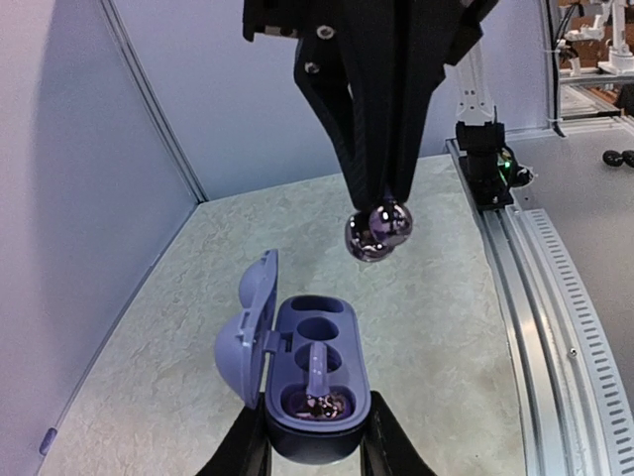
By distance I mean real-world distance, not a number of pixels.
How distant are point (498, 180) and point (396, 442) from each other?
0.61m

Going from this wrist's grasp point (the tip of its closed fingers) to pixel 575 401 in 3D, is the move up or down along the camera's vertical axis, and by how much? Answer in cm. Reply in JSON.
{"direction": "down", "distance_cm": 12.4}

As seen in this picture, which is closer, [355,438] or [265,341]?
[355,438]

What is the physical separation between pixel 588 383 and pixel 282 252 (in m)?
0.53

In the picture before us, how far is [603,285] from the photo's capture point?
335 millimetres

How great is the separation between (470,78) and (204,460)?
64.6cm

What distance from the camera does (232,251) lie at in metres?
0.69

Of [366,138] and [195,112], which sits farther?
[195,112]

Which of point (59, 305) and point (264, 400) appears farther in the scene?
point (59, 305)

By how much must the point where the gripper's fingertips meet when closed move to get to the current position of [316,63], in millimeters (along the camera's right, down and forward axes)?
(0, -118, 27)

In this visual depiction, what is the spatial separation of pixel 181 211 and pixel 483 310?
2.730 ft

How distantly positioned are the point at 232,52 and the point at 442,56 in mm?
789

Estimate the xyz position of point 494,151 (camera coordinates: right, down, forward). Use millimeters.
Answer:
(320, -146, 529)

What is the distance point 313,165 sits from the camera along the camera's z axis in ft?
2.93

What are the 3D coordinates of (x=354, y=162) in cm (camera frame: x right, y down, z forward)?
(1.2, -2.1, 10.0)

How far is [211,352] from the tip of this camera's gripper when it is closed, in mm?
441

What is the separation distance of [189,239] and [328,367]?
30.50 inches

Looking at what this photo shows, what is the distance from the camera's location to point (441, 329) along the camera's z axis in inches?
15.45

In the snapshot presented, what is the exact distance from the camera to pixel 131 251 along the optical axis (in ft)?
2.40

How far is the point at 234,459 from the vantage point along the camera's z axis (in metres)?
0.06

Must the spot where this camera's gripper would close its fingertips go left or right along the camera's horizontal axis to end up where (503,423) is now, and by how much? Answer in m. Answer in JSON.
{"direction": "right", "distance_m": 0.194}

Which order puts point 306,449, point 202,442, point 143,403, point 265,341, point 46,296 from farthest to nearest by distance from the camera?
point 46,296 > point 143,403 > point 202,442 > point 265,341 > point 306,449

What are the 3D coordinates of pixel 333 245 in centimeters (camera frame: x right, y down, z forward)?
(3.3, 2.2, 59.9)

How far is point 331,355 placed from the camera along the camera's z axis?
9.5cm

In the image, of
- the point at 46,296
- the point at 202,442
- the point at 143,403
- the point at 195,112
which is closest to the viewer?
the point at 202,442

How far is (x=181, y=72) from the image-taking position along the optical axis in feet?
2.57

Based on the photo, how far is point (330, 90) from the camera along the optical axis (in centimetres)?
12.4
